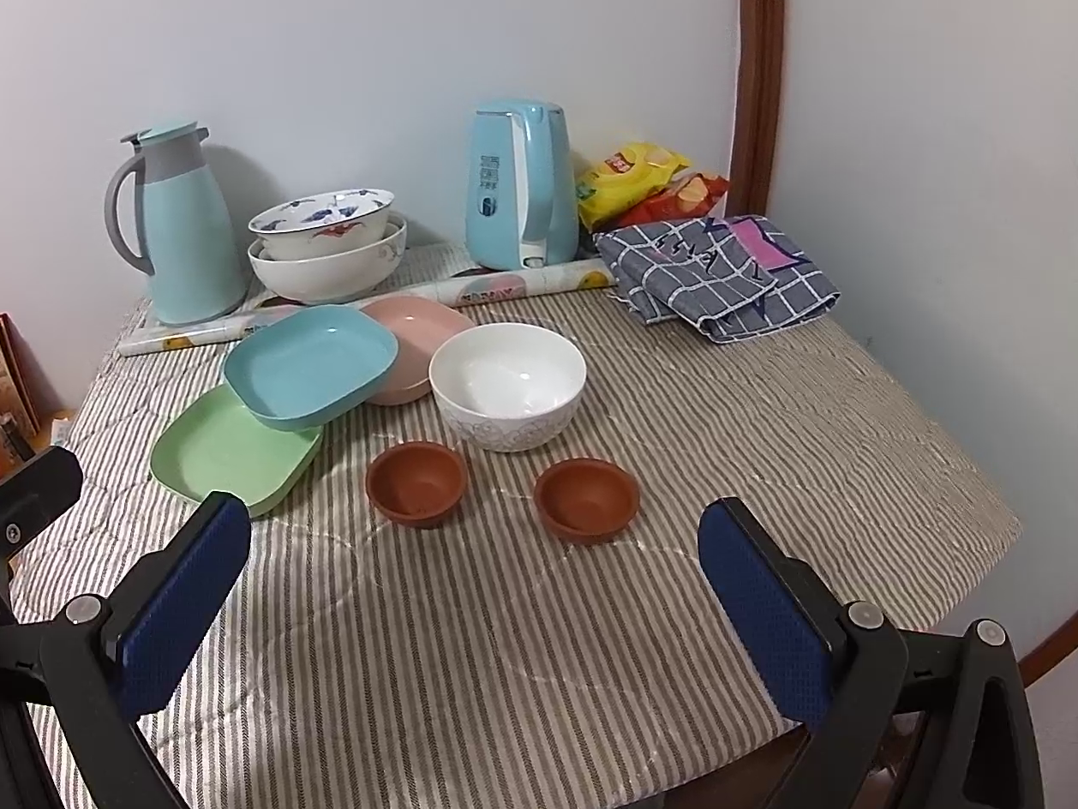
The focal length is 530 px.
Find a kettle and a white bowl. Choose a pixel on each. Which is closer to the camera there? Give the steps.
Kettle: at (524, 205), depth ≈ 59.2 cm
White bowl: at (505, 383), depth ≈ 45.7 cm
Depths: 45.7 < 59.2
Answer: white bowl
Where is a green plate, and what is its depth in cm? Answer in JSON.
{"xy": [214, 445], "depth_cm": 42.1}
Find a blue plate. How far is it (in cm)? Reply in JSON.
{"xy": [314, 363], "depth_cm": 46.6}
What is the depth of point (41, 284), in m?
0.621
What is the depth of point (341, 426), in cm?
44.7
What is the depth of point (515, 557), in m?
0.336
